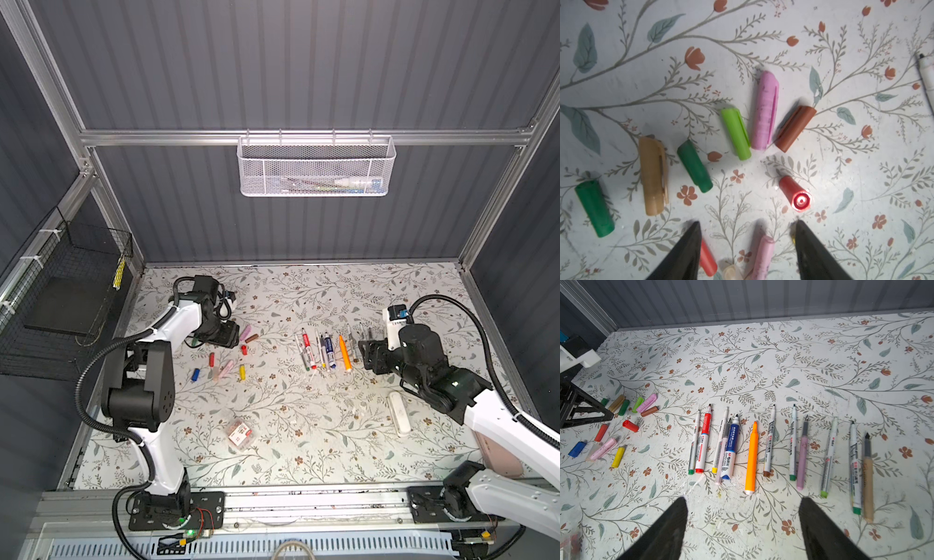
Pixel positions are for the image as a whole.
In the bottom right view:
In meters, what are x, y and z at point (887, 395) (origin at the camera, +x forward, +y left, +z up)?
(0.287, -0.255, 0.042)

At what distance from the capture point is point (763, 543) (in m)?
0.230

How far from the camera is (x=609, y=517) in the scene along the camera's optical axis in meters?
0.291

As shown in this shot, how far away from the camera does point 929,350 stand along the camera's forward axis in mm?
309

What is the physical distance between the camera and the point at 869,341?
1.139 ft

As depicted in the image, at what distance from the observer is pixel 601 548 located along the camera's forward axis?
27.0 cm

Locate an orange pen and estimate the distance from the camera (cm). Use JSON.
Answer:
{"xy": [753, 457], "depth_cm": 27.5}

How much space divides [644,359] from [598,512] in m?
0.396

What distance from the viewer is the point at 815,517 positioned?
0.079 metres

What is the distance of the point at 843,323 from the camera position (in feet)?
1.265

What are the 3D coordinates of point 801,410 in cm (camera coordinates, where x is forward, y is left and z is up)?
(30.8, -10.7, 1.8)

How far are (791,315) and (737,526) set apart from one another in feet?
1.715

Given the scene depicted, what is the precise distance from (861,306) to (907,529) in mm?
467

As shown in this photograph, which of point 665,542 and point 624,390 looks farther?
point 624,390

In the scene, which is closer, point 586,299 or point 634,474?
point 634,474

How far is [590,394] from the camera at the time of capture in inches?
18.34

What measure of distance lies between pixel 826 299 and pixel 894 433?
0.357 m

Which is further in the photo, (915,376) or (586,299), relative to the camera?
(586,299)
